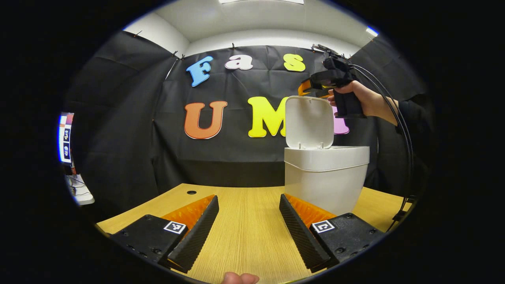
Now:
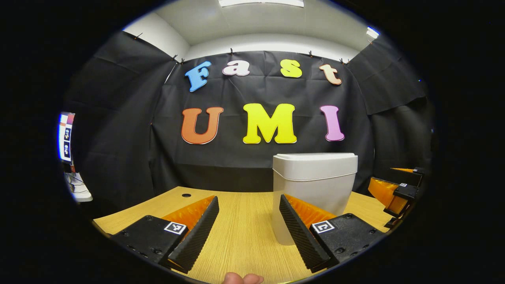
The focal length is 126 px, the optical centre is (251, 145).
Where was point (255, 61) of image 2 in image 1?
[258, 56]
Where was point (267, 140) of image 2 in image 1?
[273, 133]
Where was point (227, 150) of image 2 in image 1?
[232, 145]
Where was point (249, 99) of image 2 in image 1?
[254, 93]
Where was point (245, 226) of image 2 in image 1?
[256, 222]
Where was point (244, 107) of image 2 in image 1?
[249, 101]
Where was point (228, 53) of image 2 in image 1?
[230, 48]
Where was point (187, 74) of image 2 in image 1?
[188, 69]
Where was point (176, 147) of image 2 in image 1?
[180, 143]
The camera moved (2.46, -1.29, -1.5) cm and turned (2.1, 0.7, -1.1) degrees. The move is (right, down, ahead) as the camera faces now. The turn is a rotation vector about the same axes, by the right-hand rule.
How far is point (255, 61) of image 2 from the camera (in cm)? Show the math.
Match in image 1: (258, 56)
Lens distortion: too large to triangulate
Depth ≈ 76.1 cm
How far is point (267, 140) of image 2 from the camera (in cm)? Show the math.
Match in image 1: (273, 133)
Lens distortion: small
Without the rotation = (273, 133) rotated by (-2.1, -0.7, 1.1) degrees = (272, 138)
Shift in x = 272 − 267 = 5 px, too small to triangulate
Depth ≈ 72.1 cm
